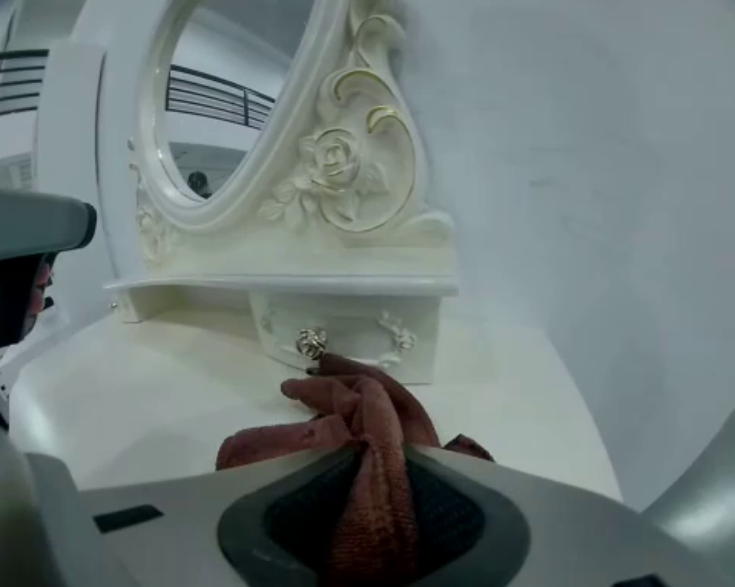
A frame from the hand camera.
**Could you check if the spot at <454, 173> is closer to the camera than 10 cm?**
No.

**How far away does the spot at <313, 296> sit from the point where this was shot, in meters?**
0.163

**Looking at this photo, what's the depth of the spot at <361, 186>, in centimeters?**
24.6

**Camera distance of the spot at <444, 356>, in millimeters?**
213

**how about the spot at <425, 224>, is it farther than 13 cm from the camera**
Yes.

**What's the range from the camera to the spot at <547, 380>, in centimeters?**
16.3

